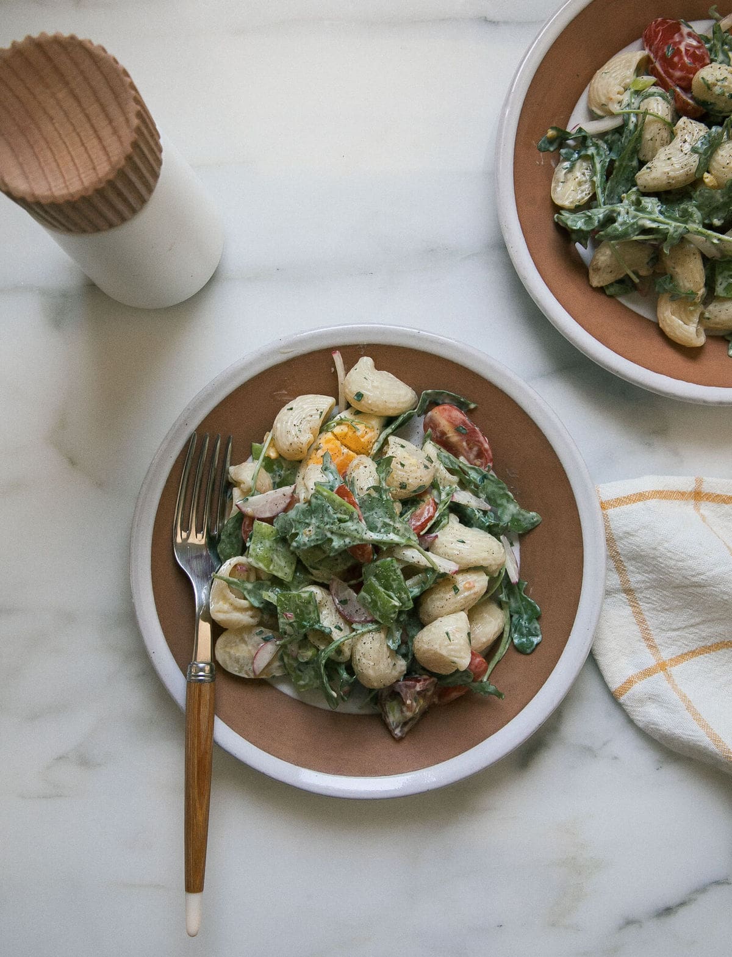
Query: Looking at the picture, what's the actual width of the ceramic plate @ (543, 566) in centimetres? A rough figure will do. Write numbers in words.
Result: Nineteen centimetres.
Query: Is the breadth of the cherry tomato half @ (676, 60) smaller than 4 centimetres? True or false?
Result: True.
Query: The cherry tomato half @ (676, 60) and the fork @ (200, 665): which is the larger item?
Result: The fork.
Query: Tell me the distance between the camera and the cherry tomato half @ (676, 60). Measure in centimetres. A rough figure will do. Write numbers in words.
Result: Forty-five centimetres.
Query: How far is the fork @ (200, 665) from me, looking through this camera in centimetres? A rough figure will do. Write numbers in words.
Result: Forty-three centimetres.
